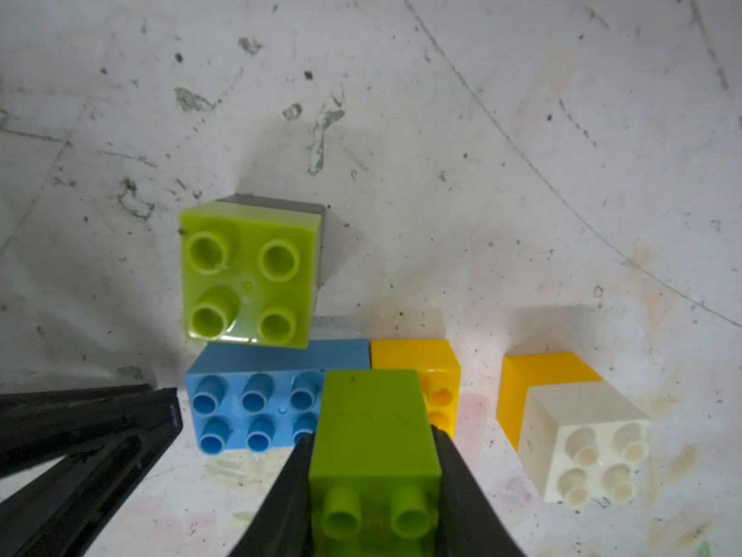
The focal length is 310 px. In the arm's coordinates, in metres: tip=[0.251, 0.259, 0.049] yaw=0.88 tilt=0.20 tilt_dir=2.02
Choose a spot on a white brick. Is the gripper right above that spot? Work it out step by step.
White brick: at (588, 434)
Going straight down, the gripper lands at: (371, 453)
Gap right in the image ≈ 0.069 m
Gap up in the image ≈ 0.003 m
Image right, in the arm's axes = (cos(yaw), sin(yaw)) = (cos(0.88), sin(0.88)) = (0.637, 0.771)
Image up, in the arm's axes = (-sin(yaw), cos(yaw)) = (-0.771, 0.637)
Move = gap right × image right + gap up × image up = 0.069 × (0.637, 0.771) + 0.003 × (-0.771, 0.637) = (0.042, 0.055) m
Goal = tip + move = (0.251, 0.259) + (0.042, 0.055) = (0.293, 0.314) m
Length of the move = √(0.042² + 0.055²) = 0.069 m
Lined up (within 0.02 m)? 0.069 ≥ 0.02, so no
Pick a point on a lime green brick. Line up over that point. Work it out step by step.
Lime green brick: at (374, 468)
Going straight down, the gripper lands at: (371, 453)
Gap right in the image ≈ 0.000 m
Gap up in the image ≈ 0.008 m, after correcting for the viewing angle (in raw pixels, the point is below the landing spot)
Image right, in the arm's axes = (cos(yaw), sin(yaw)) = (cos(0.88), sin(0.88)) = (0.637, 0.771)
Image up, in the arm's axes = (-sin(yaw), cos(yaw)) = (-0.771, 0.637)
Move = gap right × image right + gap up × image up = 0.000 × (0.637, 0.771) + 0.008 × (-0.771, 0.637) = (-0.006, 0.005) m
Goal = tip + move = (0.251, 0.259) + (-0.006, 0.005) = (0.245, 0.264) m
Length of the move = √((-0.006)² + 0.005²) = 0.008 m
Already lined up (within 0.02 m)? 0.008 < 0.02, so yes
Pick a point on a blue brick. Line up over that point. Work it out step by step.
Blue brick: at (266, 356)
Going straight down, the gripper lands at: (371, 453)
Gap right in the image ≈ -0.035 m
Gap up in the image ≈ 0.019 m
Image right, in the arm's axes = (cos(yaw), sin(yaw)) = (cos(0.88), sin(0.88)) = (0.637, 0.771)
Image up, in the arm's axes = (-sin(yaw), cos(yaw)) = (-0.771, 0.637)
Move = gap right × image right + gap up × image up = -0.035 × (0.637, 0.771) + 0.019 × (-0.771, 0.637) = (-0.037, -0.015) m
Goal = tip + move = (0.251, 0.259) + (-0.037, -0.015) = (0.214, 0.244) m
Length of the move = √((-0.037)² + (-0.015)²) = 0.040 m
Already lined up (within 0.02 m)? 0.040 ≥ 0.02, so no
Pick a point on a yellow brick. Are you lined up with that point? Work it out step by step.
Yellow brick: at (410, 359)
Going straight down, the gripper lands at: (371, 453)
Gap right in the image ≈ 0.017 m
Gap up in the image ≈ 0.014 m
Image right, in the arm's axes = (cos(yaw), sin(yaw)) = (cos(0.88), sin(0.88)) = (0.637, 0.771)
Image up, in the arm's axes = (-sin(yaw), cos(yaw)) = (-0.771, 0.637)
Move = gap right × image right + gap up × image up = 0.017 × (0.637, 0.771) + 0.014 × (-0.771, 0.637) = (0.000, 0.022) m
Goal = tip + move = (0.251, 0.259) + (0.000, 0.022) = (0.251, 0.281) m
Length of the move = √(0.000² + 0.022²) = 0.022 m
Lined up (within 0.02 m)? 0.022 ≥ 0.02, so no
